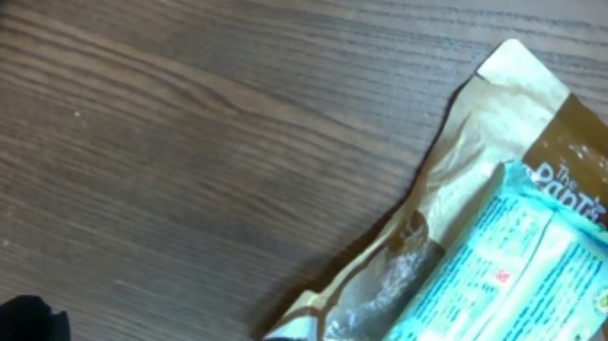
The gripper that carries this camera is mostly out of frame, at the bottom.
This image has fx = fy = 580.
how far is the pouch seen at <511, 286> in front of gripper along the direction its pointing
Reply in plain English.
To be level with the pouch seen at <511, 286>, the gripper must still advance 12.6 centimeters.
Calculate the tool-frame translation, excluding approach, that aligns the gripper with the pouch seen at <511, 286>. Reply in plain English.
To center the pouch seen at <511, 286> on the tool axis, the gripper moves 7.8 centimeters to the right and 10.2 centimeters down.
